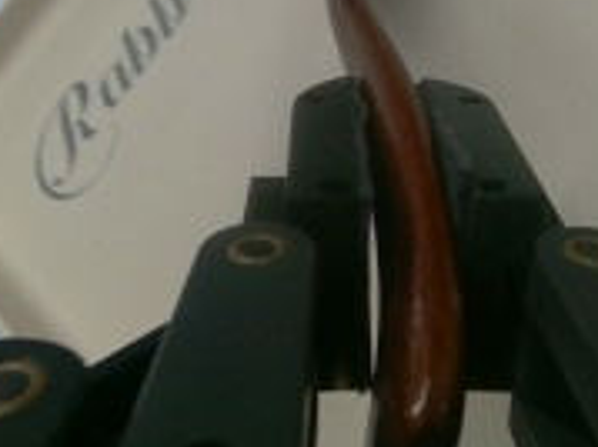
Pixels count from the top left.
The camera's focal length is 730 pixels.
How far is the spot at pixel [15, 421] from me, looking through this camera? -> Roughly 60 mm from the viewpoint.
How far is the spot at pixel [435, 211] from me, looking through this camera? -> Roughly 88 mm from the viewpoint.
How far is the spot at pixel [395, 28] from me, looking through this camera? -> Roughly 174 mm from the viewpoint.
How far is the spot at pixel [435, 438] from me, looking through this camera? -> Roughly 77 mm from the viewpoint.
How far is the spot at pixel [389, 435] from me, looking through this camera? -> Roughly 79 mm from the viewpoint.
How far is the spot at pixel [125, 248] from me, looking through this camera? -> Roughly 190 mm from the viewpoint.
